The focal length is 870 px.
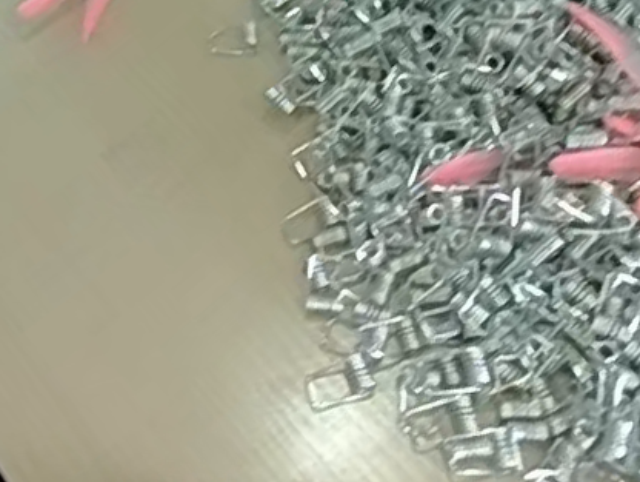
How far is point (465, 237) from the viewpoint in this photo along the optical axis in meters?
0.333

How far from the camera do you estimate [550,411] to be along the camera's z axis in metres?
0.308

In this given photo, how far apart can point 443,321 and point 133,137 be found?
15.6cm

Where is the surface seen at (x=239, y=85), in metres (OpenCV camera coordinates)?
(-0.036, -0.070, 0.387)

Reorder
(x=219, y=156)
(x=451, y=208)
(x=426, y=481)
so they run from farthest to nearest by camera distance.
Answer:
1. (x=219, y=156)
2. (x=451, y=208)
3. (x=426, y=481)

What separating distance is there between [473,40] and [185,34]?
132 millimetres

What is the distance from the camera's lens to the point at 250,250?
13.53 inches

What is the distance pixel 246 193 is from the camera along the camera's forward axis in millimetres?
358

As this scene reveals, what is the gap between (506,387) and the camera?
30.9 centimetres

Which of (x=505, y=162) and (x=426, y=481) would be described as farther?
(x=505, y=162)

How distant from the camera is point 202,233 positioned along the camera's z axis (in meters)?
0.351

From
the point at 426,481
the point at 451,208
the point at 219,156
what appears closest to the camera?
the point at 426,481

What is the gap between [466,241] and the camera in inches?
13.10

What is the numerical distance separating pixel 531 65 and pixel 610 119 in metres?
0.038

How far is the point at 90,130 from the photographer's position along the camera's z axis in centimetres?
37.5

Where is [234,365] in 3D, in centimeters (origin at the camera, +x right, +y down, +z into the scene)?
(-3.1, 4.6, 32.1)

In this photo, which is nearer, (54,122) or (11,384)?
(11,384)

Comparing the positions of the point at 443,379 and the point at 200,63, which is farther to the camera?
the point at 200,63

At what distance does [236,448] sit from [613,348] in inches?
5.30

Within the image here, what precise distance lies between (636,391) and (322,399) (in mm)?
108

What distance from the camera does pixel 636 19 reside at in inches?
13.77

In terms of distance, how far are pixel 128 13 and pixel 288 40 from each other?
7.8cm

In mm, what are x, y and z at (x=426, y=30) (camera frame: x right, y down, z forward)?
(46, -91, 372)
